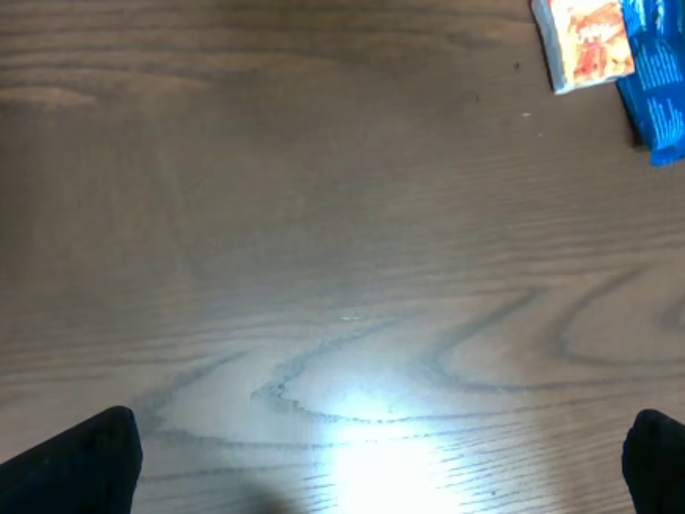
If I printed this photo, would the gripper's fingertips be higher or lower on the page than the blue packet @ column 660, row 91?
lower
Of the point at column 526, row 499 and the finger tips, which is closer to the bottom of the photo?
the point at column 526, row 499
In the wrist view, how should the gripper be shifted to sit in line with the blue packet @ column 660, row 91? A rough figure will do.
right: 203 mm, up: 19 mm
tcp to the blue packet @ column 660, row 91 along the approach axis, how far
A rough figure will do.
about 310 mm
